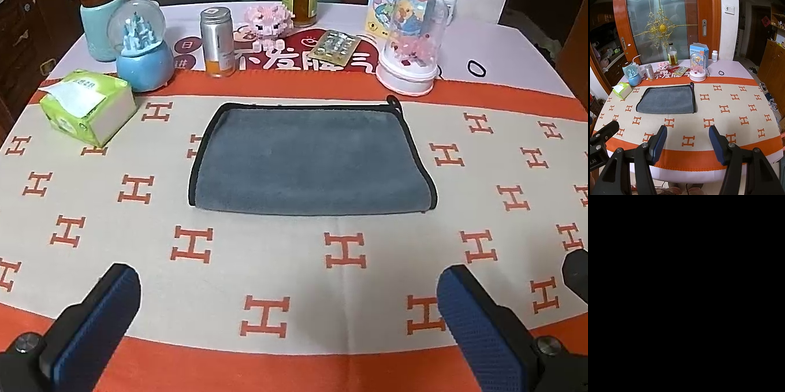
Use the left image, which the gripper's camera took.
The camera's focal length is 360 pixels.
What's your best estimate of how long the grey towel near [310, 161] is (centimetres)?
Roughly 29.7 cm
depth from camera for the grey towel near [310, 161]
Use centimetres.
Roughly 46.0 cm
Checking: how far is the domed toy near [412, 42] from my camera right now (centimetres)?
Roughly 50.7 cm
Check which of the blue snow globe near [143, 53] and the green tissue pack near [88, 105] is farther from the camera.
The blue snow globe
